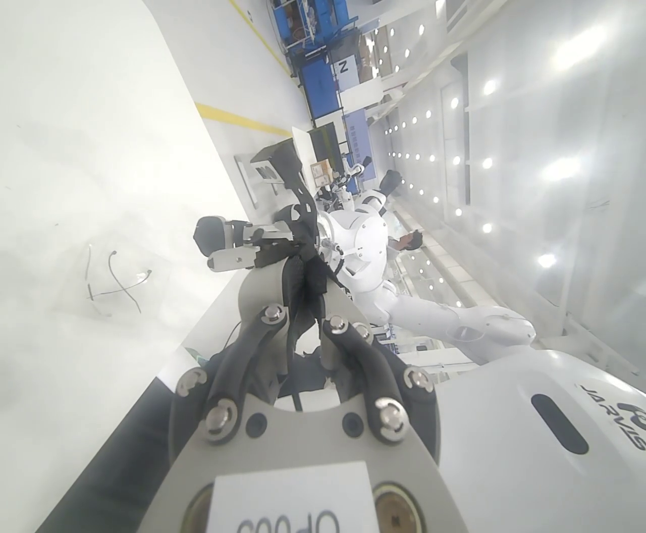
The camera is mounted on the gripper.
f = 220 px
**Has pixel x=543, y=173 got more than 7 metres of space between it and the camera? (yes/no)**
no

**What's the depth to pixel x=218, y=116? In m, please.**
2.0 metres

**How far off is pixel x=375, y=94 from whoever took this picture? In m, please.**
5.5 metres

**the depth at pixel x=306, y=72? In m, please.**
5.2 metres

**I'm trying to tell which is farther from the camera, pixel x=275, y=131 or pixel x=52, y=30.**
pixel x=275, y=131

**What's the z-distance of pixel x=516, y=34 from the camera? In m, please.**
3.6 metres

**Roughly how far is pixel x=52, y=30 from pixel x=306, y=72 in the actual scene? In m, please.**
6.4 metres

